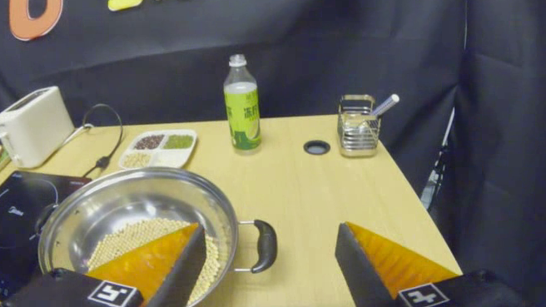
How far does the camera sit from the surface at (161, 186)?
38.1 cm
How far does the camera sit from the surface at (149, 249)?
11.4 cm
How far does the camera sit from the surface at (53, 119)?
56.7 cm
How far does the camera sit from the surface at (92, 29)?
60.5 cm
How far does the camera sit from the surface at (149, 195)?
38.1 cm
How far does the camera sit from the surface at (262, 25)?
65.3 cm
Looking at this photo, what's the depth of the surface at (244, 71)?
47.0 cm
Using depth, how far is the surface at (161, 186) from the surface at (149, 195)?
2.9 cm
